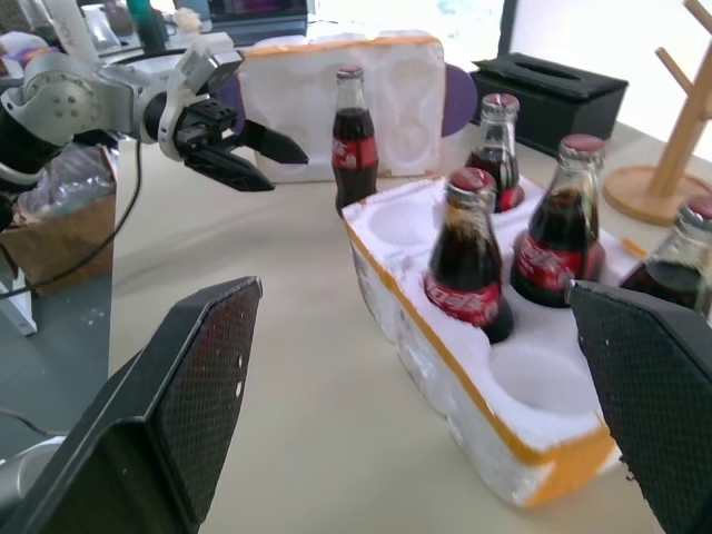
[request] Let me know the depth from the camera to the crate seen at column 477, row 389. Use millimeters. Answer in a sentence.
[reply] The crate seen at column 477, row 389 lies at roughly 236 millimeters from the camera.
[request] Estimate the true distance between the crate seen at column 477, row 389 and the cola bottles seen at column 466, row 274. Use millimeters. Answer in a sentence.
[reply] distance from the crate seen at column 477, row 389 to the cola bottles seen at column 466, row 274 is roughly 72 millimeters
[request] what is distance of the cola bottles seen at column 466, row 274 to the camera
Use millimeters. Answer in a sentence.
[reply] In this image, the depth of the cola bottles seen at column 466, row 274 is roughly 273 millimeters.
